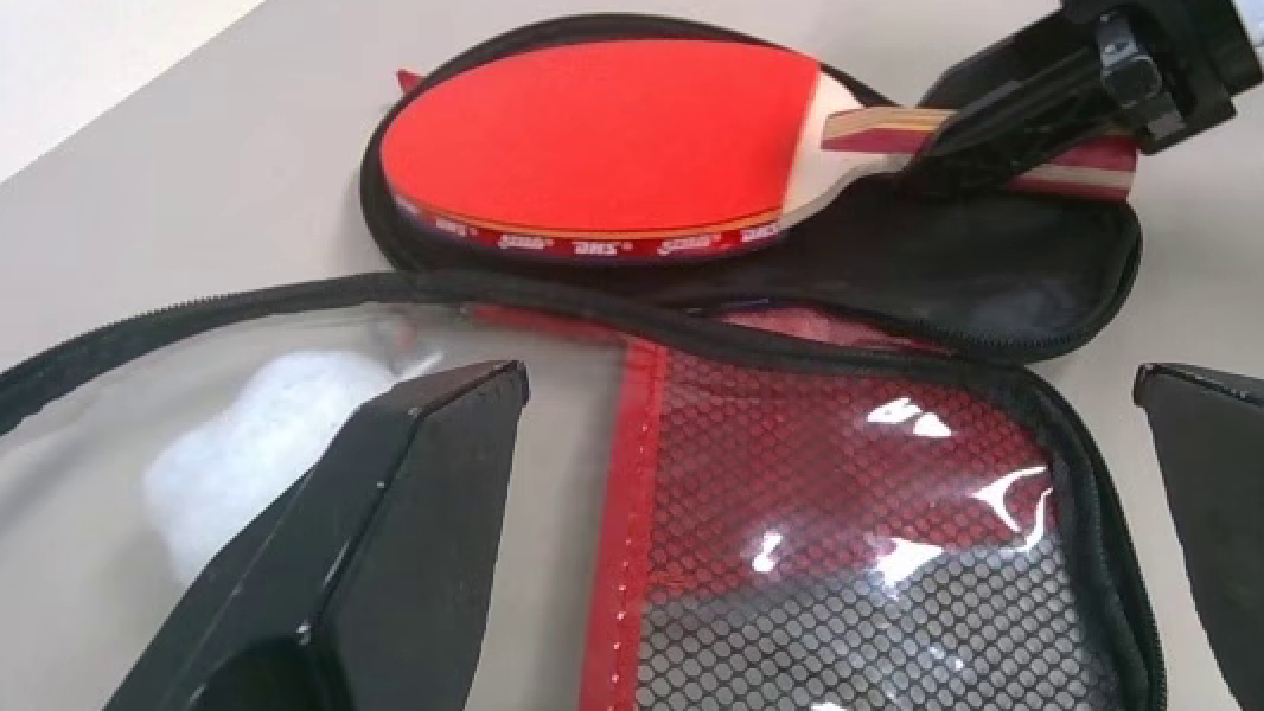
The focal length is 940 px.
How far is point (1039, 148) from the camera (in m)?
0.271
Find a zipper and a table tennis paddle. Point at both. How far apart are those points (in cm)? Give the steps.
Zipper: pixel (667, 325), depth: about 27.1 cm
Table tennis paddle: pixel (620, 148), depth: about 31.6 cm
Offset in the image plane: about 6.3 cm
Depth offset = 31.6 - 27.1 = 4.5 cm
Distance = sqrt(offset in the image plane^2 + depth offset^2) = sqrt(6.3^2 + 4.5^2) = 7.7 cm
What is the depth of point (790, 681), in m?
0.195
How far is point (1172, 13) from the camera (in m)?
0.241
